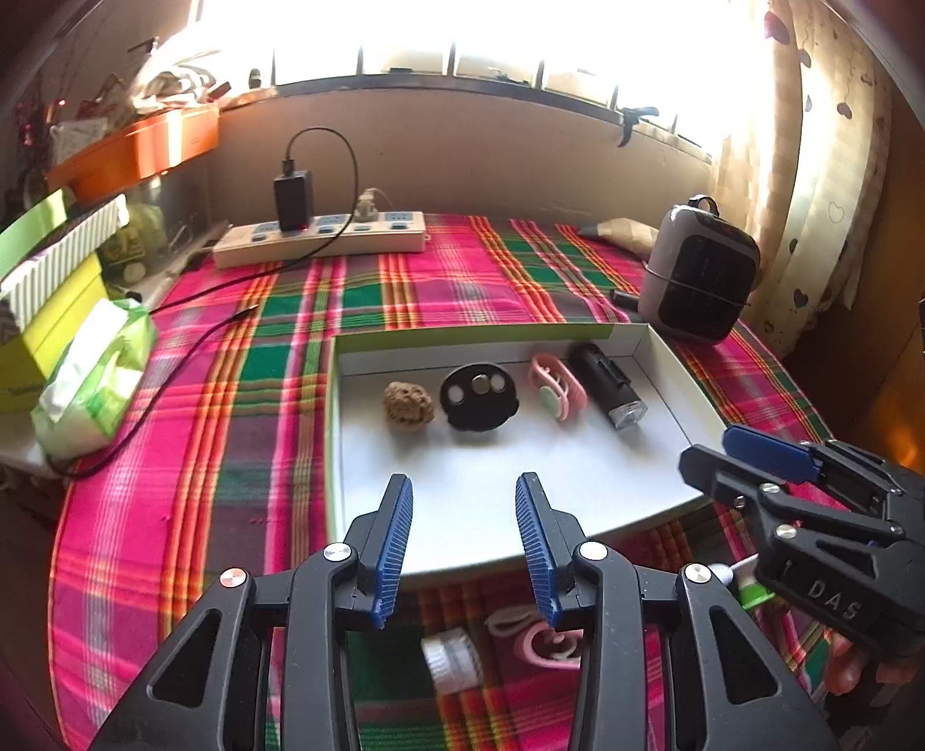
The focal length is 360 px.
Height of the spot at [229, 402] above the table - 0 millimeters
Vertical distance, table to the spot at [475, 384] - 26 millimeters
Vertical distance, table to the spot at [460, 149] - 93 millimeters
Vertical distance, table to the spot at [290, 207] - 55 millimeters
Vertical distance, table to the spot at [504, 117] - 158 millimeters
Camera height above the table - 173 millimeters
